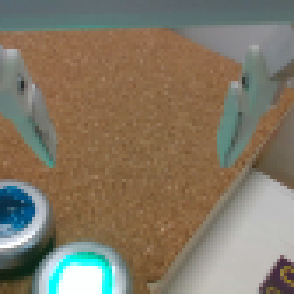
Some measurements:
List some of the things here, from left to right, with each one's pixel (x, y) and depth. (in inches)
round silver tin: [26, 229], 10.5 in
round silver tin: [40, 281], 9.5 in
white cardboard box: [236, 250], 17.5 in

